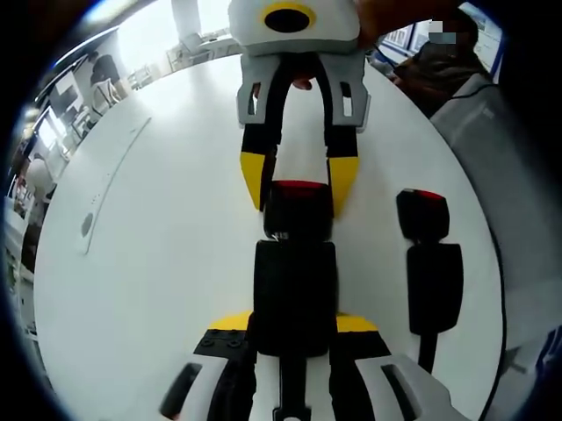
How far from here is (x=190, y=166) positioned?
0.187 meters

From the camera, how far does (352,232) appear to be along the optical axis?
0.151 metres

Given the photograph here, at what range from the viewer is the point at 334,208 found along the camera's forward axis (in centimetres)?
13.7

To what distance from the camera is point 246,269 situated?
140 mm

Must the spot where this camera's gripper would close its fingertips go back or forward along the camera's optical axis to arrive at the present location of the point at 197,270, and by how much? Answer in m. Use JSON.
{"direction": "forward", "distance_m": 0.023}

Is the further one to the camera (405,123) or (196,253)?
(405,123)

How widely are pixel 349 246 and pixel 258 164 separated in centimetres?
9.6

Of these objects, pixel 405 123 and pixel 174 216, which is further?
pixel 405 123

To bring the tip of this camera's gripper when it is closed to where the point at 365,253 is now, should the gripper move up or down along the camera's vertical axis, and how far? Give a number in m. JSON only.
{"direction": "up", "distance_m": 0.034}

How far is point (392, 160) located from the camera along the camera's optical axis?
0.188m

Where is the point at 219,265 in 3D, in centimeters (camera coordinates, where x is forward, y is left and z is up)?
(14.1, 5.7, -3.3)

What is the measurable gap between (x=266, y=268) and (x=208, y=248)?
2.67 inches

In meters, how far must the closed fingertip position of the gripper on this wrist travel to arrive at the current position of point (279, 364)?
0.044

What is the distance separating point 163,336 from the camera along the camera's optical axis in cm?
11.2

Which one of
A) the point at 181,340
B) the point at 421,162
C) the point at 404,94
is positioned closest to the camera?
the point at 181,340

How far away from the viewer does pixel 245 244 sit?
0.486 feet

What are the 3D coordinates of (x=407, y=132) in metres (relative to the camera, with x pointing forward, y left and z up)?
(0.216, -0.179, 0.141)

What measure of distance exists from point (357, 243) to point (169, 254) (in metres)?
0.168

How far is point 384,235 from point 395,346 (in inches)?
3.89

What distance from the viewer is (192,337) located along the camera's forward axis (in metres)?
0.115

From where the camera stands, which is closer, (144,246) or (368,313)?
(368,313)

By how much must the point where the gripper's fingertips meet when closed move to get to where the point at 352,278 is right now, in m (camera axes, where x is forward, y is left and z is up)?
(0.020, -0.046, 0.016)

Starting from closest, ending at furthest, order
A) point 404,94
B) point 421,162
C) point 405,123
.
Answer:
point 421,162, point 405,123, point 404,94

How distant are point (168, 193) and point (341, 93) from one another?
192mm

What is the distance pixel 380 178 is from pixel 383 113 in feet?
0.505

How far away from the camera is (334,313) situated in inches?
3.74

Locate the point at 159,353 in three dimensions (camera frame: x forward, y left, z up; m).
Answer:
(0.105, 0.115, -0.114)
